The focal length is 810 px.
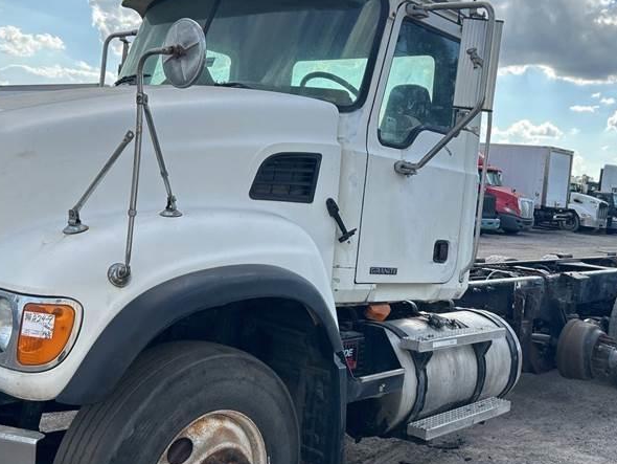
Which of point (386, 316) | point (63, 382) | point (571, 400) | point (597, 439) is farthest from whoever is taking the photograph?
point (571, 400)

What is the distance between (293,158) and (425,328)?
1.50 m

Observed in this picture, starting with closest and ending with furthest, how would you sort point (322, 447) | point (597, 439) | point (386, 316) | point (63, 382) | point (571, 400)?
1. point (63, 382)
2. point (322, 447)
3. point (386, 316)
4. point (597, 439)
5. point (571, 400)

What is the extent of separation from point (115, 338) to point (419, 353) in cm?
218

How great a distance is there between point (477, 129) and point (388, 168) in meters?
0.90

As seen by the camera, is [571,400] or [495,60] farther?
[571,400]

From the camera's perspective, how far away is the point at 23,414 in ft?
10.9

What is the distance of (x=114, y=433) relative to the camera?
293 cm

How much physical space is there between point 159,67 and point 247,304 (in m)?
1.62

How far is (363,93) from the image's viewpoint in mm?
4185

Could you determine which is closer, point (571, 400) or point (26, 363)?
point (26, 363)

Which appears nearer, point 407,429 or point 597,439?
point 407,429

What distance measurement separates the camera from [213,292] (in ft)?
10.2

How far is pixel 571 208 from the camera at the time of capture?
105ft

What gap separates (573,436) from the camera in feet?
19.3

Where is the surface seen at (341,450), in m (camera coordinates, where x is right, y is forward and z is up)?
(0.16, 3.84, -1.04)

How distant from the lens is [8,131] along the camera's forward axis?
3133 mm

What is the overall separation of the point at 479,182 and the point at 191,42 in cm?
245

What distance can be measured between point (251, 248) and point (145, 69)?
1870mm

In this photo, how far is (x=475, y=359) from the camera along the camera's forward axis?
5.05m

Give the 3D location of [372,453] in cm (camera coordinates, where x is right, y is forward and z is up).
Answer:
(42, 529, -145)

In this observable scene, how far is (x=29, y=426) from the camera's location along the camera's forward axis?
332cm

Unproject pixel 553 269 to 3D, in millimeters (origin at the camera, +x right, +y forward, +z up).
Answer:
(2483, 8008, -381)
